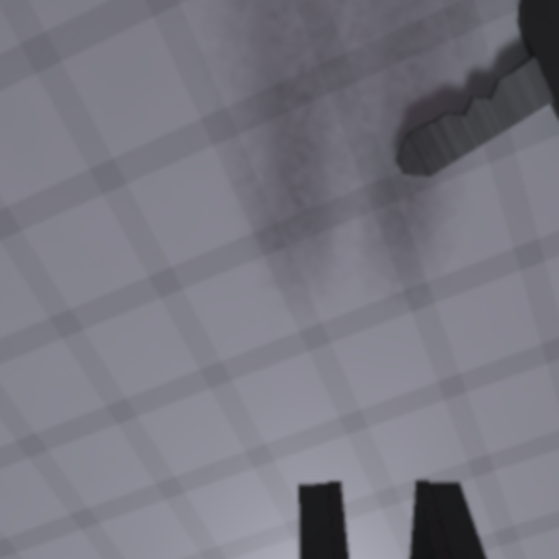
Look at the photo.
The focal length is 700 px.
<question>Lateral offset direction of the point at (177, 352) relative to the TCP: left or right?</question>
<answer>left</answer>
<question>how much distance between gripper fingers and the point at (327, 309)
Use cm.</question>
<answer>3.6</answer>
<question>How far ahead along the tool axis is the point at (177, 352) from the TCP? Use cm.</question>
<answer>2.8</answer>
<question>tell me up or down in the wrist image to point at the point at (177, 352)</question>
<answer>up</answer>
